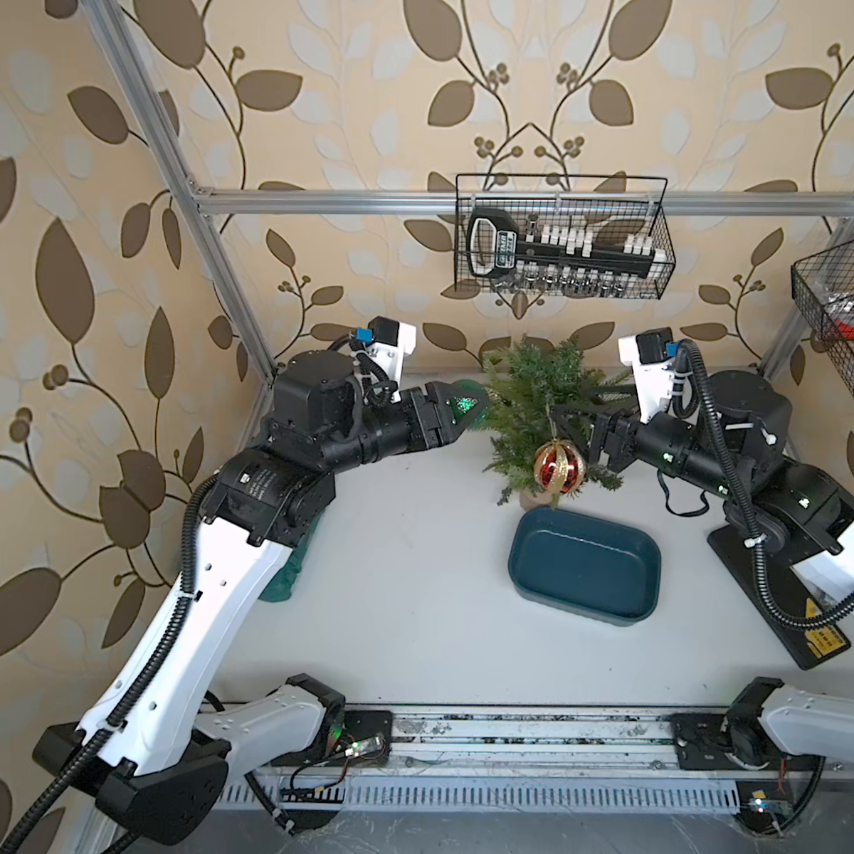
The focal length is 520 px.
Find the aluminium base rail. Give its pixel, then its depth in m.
(480, 740), 0.766 m
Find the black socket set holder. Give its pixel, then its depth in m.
(566, 257), 0.852 m
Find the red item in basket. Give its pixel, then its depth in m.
(847, 333), 0.836 m
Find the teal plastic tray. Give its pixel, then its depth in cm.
(585, 565), 92.8 cm
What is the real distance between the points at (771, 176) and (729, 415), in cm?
69.7
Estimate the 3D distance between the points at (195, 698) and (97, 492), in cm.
48.3
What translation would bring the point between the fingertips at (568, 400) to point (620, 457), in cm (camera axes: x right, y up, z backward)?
4.1, -6.2, 8.0
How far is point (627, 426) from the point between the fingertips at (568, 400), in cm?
11.4
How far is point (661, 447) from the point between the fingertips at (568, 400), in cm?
13.2
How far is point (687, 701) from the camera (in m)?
0.794
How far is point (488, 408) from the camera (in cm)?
58.7
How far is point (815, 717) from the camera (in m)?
0.577
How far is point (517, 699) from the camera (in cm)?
79.6
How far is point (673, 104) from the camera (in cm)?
83.0
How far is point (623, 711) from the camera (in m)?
0.785
